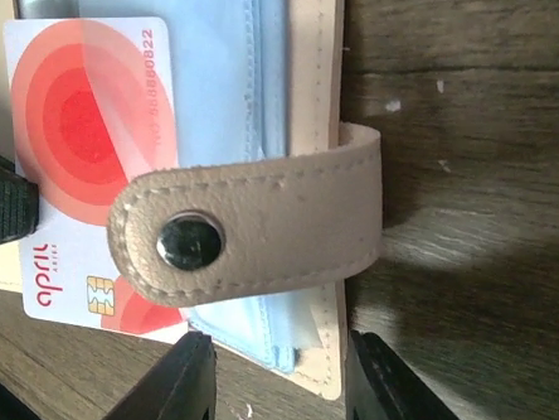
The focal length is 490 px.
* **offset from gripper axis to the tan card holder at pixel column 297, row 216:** right 0.002 m, up 0.035 m
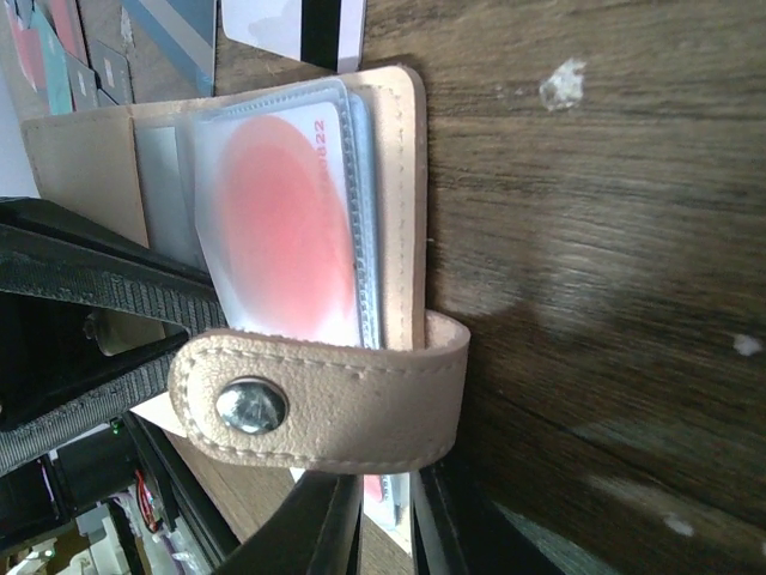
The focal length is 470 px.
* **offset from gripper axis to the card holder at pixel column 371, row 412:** left 0.003 m, up 0.025 m
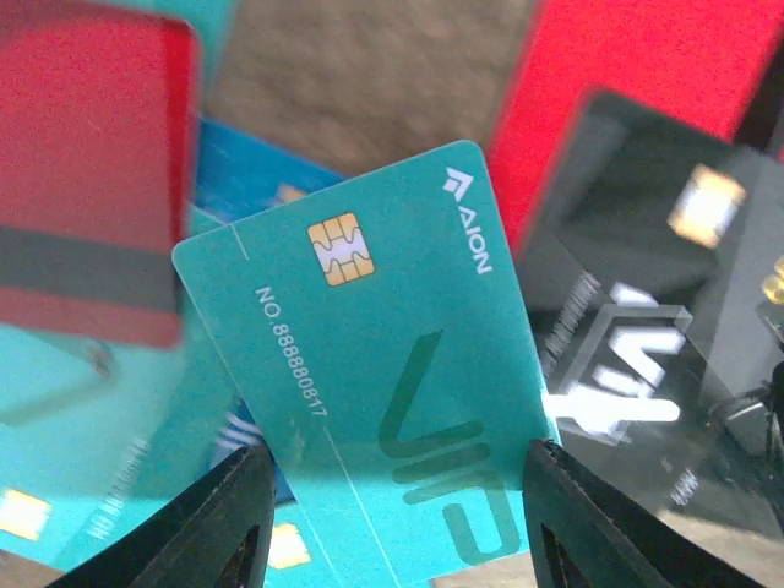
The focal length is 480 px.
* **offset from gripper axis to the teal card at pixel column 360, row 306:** left 0.007 m, up 0.036 m
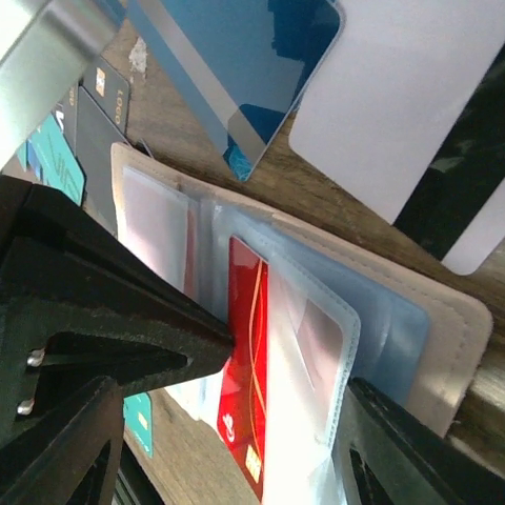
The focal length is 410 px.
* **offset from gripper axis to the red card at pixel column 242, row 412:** right 0.005 m, down 0.038 m
